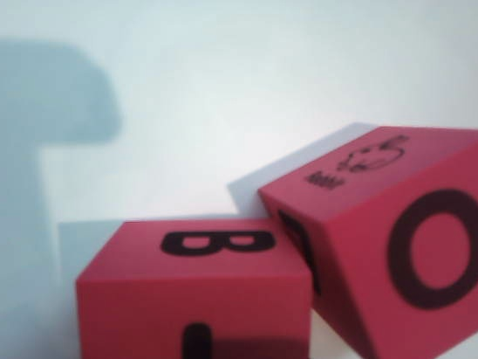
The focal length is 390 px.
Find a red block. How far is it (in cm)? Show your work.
Pixel: (194, 307)
Edge pixels: (79, 319), (309, 319)
Size in pixels = 309 - 79 = 230 px
True size ~ 4.6 cm
Distance from the camera = focal length * true size / size in pixels = 390 * 4.6 / 230 = 7.8 cm
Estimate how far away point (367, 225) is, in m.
0.08
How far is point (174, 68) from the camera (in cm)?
12.9
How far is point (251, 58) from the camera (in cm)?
13.4
